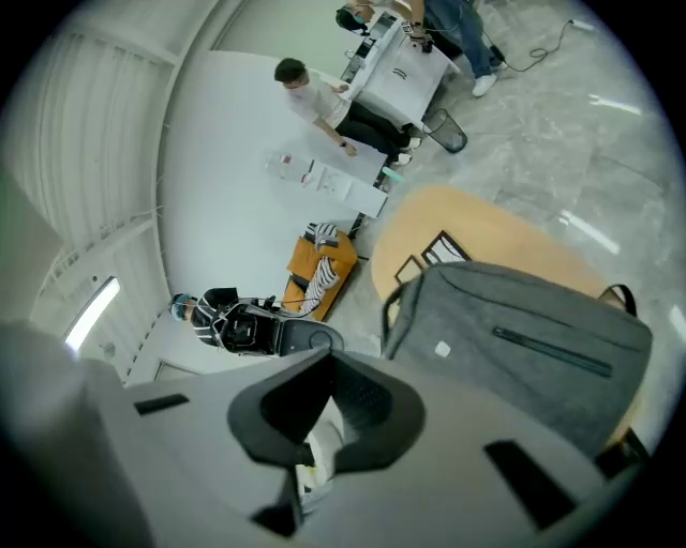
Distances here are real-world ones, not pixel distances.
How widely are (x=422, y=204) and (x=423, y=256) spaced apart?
21.8 cm

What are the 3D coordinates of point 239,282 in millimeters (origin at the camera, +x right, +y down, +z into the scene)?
(-1445, 113, 2147)

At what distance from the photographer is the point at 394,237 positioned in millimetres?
655

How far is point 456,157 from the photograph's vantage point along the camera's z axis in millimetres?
821

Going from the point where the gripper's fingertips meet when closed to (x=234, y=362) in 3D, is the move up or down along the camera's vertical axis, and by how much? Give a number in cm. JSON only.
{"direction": "down", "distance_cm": 147.6}

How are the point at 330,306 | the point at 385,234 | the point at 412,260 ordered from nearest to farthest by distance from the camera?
the point at 412,260
the point at 385,234
the point at 330,306

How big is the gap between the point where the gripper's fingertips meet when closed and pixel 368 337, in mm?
1319

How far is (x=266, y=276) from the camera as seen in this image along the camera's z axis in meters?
2.160

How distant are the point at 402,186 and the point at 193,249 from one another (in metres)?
2.630

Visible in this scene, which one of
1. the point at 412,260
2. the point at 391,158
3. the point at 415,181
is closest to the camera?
the point at 412,260

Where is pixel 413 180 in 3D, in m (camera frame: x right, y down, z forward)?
(0.643, -0.811, 1.204)

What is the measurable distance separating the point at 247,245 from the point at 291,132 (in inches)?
54.33

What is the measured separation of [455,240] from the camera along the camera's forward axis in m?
0.399

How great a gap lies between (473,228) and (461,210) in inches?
3.16

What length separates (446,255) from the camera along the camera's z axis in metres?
0.410

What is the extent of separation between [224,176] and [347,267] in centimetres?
163.6

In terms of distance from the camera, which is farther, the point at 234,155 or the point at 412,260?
the point at 234,155

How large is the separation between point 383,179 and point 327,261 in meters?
1.131

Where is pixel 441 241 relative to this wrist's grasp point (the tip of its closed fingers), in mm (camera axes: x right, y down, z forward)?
(317, -153, 330)

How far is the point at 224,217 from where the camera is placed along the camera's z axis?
160.7 cm

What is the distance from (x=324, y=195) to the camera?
1.420m

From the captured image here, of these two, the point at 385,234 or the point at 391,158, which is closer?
the point at 385,234

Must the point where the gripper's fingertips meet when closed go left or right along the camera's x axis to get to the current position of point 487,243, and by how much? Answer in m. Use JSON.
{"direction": "right", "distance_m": 0.375}

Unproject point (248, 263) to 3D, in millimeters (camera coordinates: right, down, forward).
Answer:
(-1212, -141, 2003)

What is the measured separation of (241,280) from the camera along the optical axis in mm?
2142

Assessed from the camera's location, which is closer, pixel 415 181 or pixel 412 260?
pixel 412 260

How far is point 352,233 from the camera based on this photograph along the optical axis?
6.476 feet
